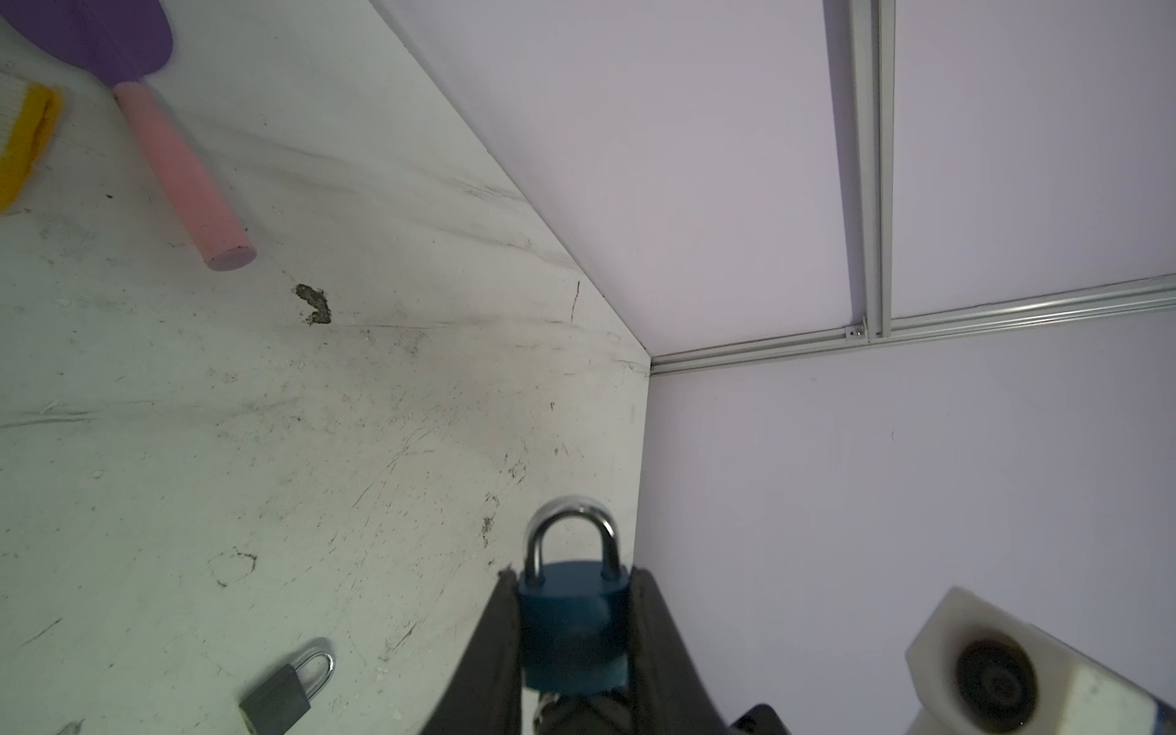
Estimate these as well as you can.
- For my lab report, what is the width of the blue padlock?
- 22mm
